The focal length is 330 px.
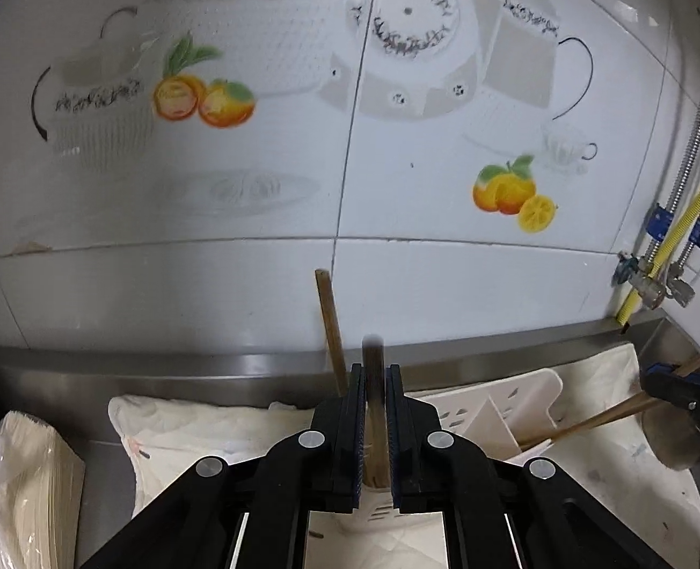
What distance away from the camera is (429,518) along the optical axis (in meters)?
0.244

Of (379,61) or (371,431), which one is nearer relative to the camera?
(371,431)

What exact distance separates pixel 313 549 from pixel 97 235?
31.0 centimetres

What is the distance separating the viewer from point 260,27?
0.463 feet

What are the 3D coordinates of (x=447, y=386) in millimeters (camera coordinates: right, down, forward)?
(100, 106, 321)

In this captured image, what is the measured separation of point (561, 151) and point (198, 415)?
1.235 feet

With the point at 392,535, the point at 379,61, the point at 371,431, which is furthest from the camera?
the point at 392,535

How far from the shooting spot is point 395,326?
0.295 meters

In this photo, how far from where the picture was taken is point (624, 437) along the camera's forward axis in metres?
0.324

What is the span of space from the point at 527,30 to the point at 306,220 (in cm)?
21.7

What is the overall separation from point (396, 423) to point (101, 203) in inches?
8.93

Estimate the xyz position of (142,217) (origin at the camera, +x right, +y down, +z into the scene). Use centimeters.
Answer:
(-14.2, -4.6, 19.0)

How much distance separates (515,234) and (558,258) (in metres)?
0.077

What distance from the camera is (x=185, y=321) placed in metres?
0.245

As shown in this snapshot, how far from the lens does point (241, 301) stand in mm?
246

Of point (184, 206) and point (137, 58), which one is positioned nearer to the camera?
point (137, 58)

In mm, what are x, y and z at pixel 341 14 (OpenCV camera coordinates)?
(-9, -158, 145)

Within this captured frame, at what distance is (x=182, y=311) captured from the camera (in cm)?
23.9

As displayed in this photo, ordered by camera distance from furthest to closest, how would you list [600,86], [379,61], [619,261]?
[619,261], [600,86], [379,61]

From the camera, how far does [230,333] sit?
0.857 ft

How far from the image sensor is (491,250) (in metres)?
0.268

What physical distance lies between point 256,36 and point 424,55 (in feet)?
0.337
